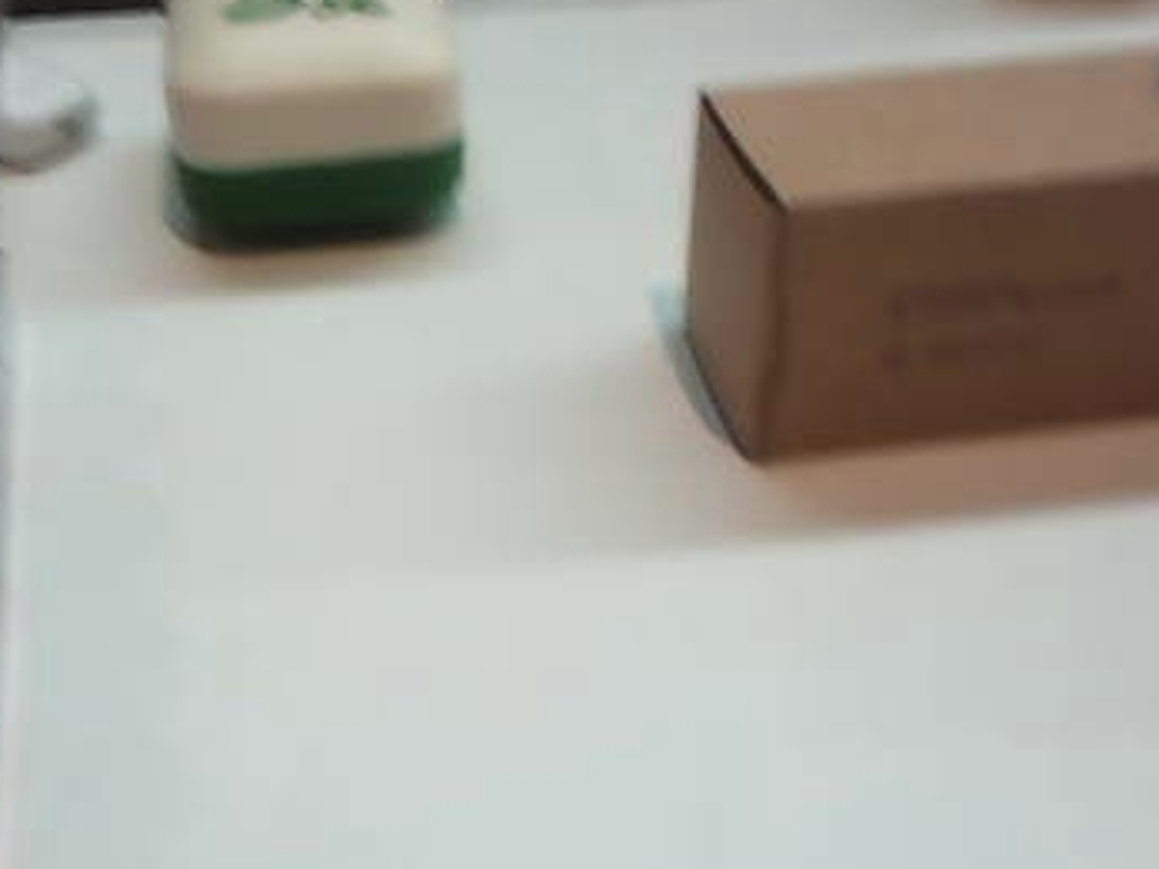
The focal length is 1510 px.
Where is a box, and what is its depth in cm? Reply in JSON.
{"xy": [1017, 241], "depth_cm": 33.6}
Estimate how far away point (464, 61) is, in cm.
55.8
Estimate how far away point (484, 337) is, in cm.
41.2
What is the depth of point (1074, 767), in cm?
28.8
